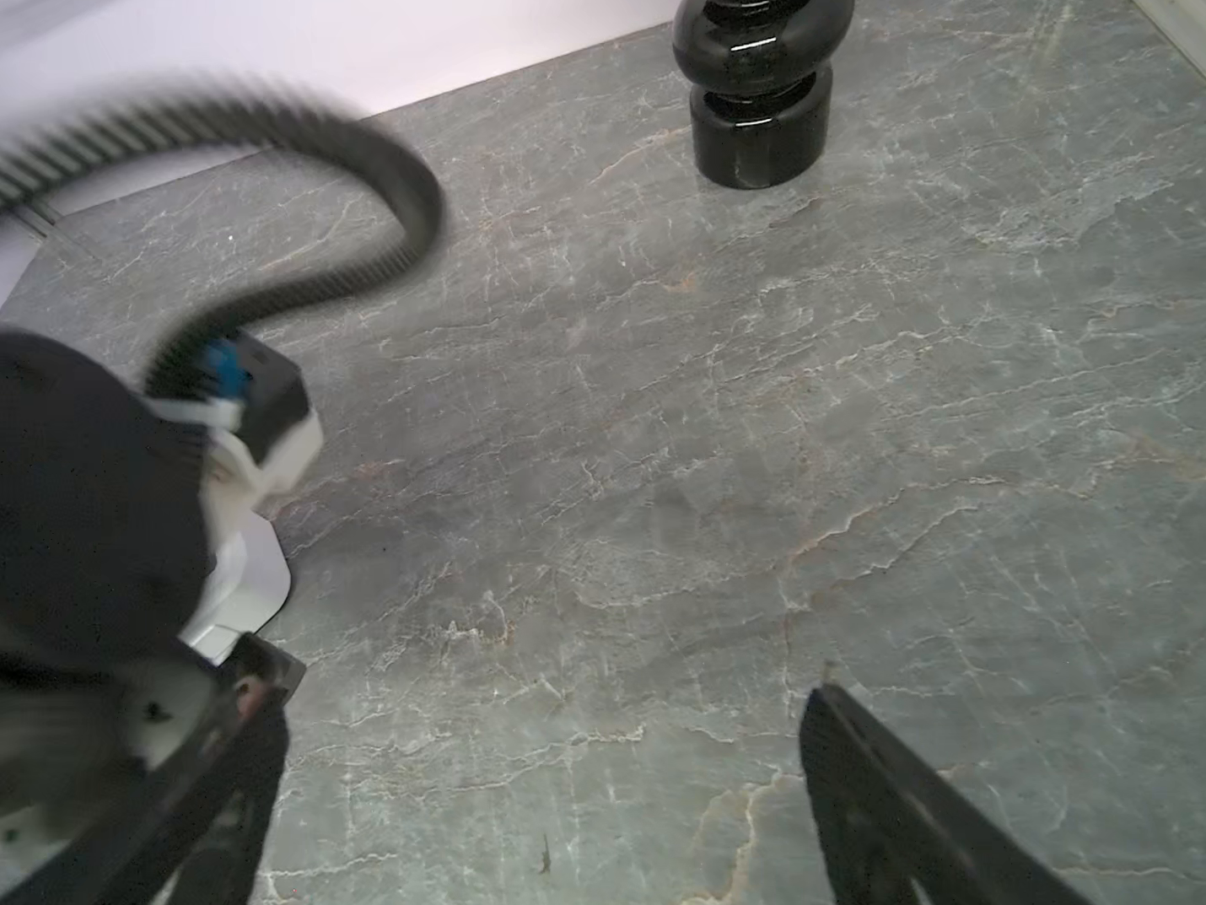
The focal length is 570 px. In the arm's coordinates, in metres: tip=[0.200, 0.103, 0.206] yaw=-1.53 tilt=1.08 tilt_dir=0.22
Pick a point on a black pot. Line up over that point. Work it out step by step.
Black pot: at (766, 11)
Spot straight below the gripper: (681, 778)
Gap right in the image ≈ 0.105 m
Gap up in the image ≈ 0.342 m
Image right, in the arm's axes = (cos(yaw), sin(yaw)) = (cos(-1.53), sin(-1.53)) = (0.041, -0.999)
Image up, in the arm's axes = (-sin(yaw), cos(yaw)) = (0.999, 0.041)
Move = gap right × image right + gap up × image up = 0.105 × (0.041, -0.999) + 0.342 × (0.999, 0.041) = (0.346, -0.091) m
Target = tip + move = (0.200, 0.103) + (0.346, -0.091) = (0.546, 0.012) m
Distance to move = √(0.346² + (-0.091)²) = 0.358 m
Lined up before moving (within 0.02 m)? 0.358 ≥ 0.02, so no
